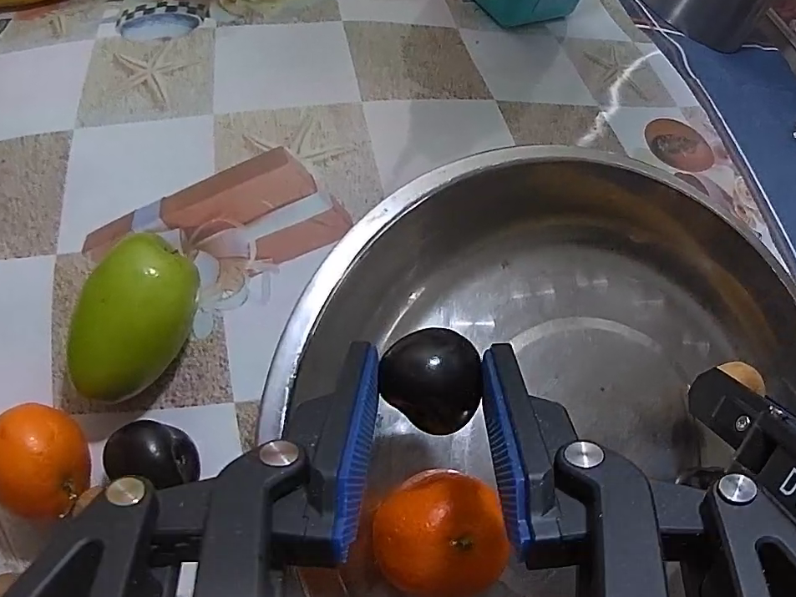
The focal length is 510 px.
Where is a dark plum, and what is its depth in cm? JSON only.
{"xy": [430, 381], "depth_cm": 11.5}
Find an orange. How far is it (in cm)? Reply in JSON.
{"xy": [441, 536], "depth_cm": 11.5}
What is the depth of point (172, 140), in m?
0.197
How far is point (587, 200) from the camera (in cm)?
20.5
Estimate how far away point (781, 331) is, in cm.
19.1
